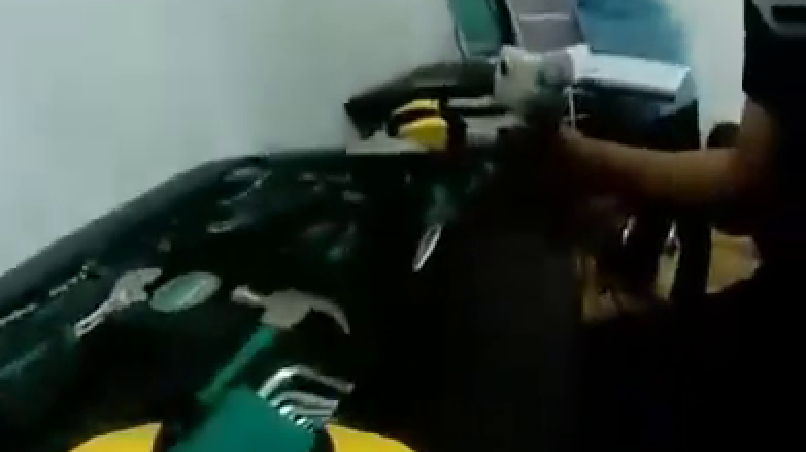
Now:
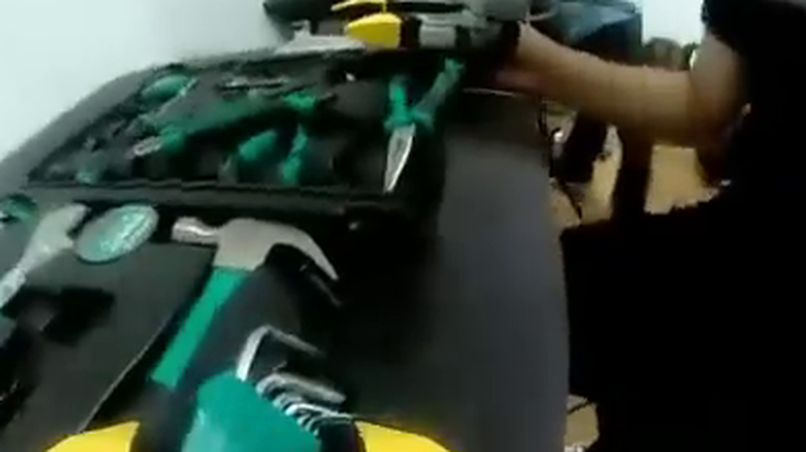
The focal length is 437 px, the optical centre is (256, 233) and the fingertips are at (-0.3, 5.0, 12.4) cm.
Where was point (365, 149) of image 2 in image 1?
[404, 237]
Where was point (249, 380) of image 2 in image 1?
[267, 397]
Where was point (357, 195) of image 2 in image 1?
[387, 274]
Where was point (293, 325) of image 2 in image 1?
[314, 369]
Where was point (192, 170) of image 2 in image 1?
[256, 248]
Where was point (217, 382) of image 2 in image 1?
[235, 392]
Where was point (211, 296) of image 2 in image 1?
[252, 344]
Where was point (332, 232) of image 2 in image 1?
[360, 303]
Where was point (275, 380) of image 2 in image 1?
[286, 395]
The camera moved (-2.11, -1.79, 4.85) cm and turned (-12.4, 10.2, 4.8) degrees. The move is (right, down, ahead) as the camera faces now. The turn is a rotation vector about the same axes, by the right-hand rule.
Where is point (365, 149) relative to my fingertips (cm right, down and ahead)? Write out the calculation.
Same point in image 1: (404, 237)
Lens distortion: small
Corrected for the turn = (404, 237) rotated by (12.4, -10.2, -4.8) degrees = (320, 134)
Disparity in x = 320 - 365 = -45 px
Pixels from centre = 320 - 256 = 64 px
Depth = (focal length * move right - pixels from centre * move ahead) / disparity = (437 * (-2.11) - 64 * 4.85) / (-45) = (-922.07 - 310.4) / (-45) = -1232.47 / (-45) = 27.4 cm
Right of the camera ~ 7.1 cm
Down from the camera ~ -5.4 cm
Offset = (right, down, depth) - fingertips = (7.1, -5.4, 27.4) - (-0.3, 5.0, 12.4) = (7.4, -10.4, 15.0) cm
If I closed now, would that point be between the fingertips? no
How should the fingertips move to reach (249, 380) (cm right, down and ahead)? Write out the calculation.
Same point in image 1: (267, 397)
Lens distortion: small
Corrected for the turn = (267, 397) rotated by (12.4, -10.2, -4.8) degrees = (199, 298)
Disparity in y = 298 - 380 = -82 px
Pixels from centre = 298 - 233 = 65 px
Depth = (focal length * move down - pixels from centre * move ahead) / disparity = (437 * (-1.79) - 65 * 4.85) / (-82) = (-782.23 - 315.25) / (-82) = -1097.48 / (-82) = 13.4 cm
Right of the camera ~ -0.2 cm
Down from the camera ~ 4.7 cm
Offset = (right, down, depth) - fingertips = (-0.2, 4.7, 13.4) - (-0.3, 5.0, 12.4) = (0.1, -0.3, 1.0) cm
If I closed now, would that point be between the fingertips? maybe
